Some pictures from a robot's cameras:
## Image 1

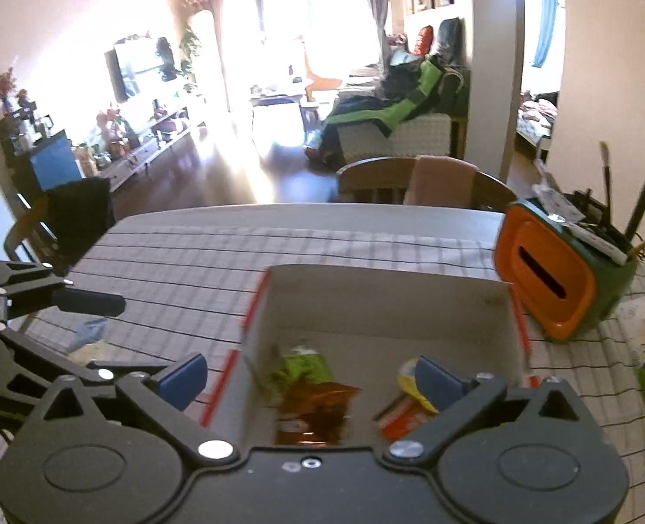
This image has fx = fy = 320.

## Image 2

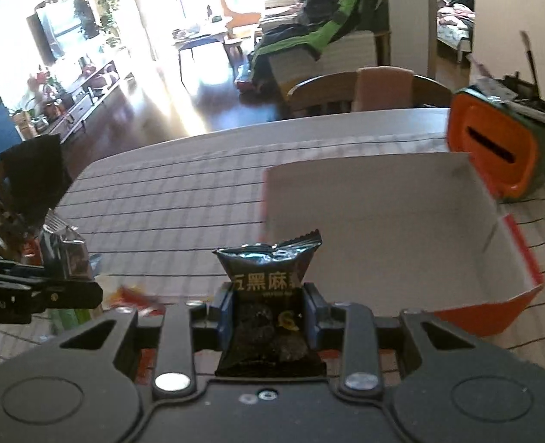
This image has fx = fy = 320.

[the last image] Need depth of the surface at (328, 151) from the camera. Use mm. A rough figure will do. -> 590 millimeters
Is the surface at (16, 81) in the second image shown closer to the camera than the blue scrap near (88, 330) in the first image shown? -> no
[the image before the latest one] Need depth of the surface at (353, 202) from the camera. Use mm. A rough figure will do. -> 814 millimeters
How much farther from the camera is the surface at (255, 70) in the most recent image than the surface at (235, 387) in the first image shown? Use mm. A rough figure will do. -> 1653 millimeters
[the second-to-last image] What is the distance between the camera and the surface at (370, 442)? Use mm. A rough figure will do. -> 295 millimeters
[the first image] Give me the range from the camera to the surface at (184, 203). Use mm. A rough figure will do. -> 2508 millimeters
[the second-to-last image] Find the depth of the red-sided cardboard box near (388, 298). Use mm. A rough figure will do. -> 360 millimeters
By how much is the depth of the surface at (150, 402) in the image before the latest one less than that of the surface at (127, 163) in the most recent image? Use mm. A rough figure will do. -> 631 millimeters
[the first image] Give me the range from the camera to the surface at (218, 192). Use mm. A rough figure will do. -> 2591 millimeters
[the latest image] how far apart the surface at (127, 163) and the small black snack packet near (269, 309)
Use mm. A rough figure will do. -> 689 millimeters
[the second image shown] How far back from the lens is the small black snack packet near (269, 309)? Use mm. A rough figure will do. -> 121 millimeters
